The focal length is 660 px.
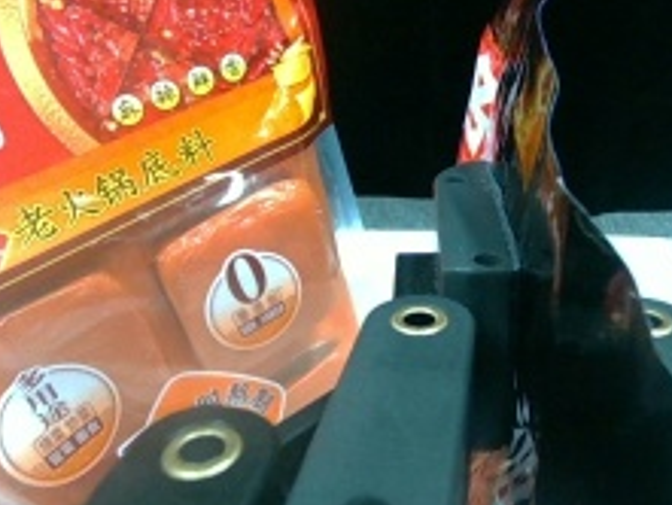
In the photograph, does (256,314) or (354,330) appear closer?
(256,314)

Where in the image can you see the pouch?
(567, 384)

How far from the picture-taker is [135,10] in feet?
0.647

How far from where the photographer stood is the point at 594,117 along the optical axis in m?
0.964

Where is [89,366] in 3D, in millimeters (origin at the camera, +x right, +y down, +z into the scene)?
(-71, 34, 210)

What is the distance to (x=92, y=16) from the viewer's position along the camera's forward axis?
19.2 cm

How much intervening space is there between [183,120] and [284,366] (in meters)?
0.096

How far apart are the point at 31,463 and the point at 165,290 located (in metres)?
0.060

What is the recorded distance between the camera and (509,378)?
3.62 inches

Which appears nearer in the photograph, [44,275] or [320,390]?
[44,275]

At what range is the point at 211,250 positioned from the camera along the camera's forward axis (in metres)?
0.222

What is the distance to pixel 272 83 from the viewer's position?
8.74 inches

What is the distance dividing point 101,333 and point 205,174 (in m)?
0.056

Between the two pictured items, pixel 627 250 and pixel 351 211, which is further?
pixel 627 250

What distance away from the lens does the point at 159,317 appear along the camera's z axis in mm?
219

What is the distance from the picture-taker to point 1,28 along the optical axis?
0.183 meters

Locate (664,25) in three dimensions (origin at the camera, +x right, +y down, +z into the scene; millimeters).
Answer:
(456, -318, 856)

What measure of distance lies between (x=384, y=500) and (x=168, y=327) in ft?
0.576
